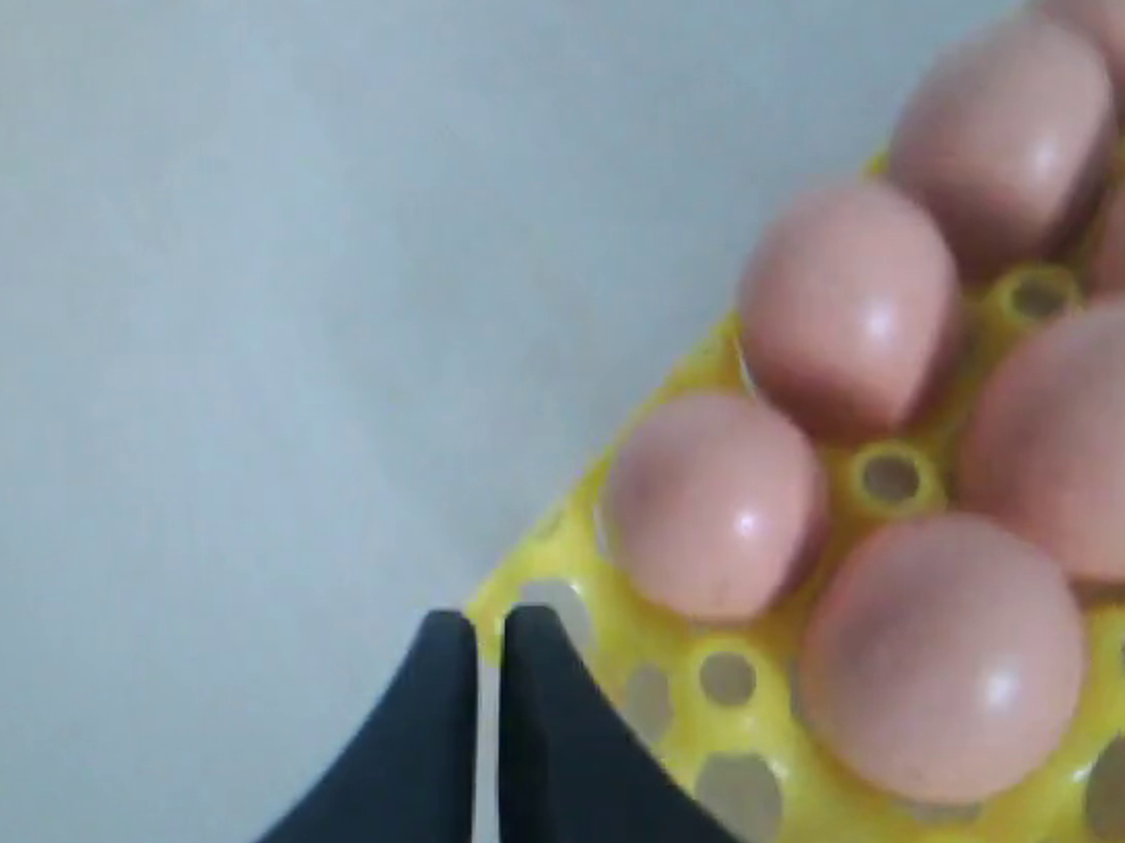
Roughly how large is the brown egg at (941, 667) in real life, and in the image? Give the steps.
Actual size ≈ 4.4 cm
Opposite edges: (876, 786), (1014, 537)
Size in the image = √((1014 − 876)² + (786 − 537)²) = 285 px
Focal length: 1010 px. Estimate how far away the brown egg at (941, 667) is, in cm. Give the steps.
Depth = focal length × actual size ÷ size in the image = 1010 × 4.4 ÷ 285 = 15.6 cm
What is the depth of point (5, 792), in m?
0.244
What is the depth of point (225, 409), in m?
0.290
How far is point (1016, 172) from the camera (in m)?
0.201
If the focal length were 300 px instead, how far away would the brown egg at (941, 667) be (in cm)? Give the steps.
Depth = focal length × actual size ÷ size in the image = 300 × 4.4 ÷ 285 = 4.6 cm
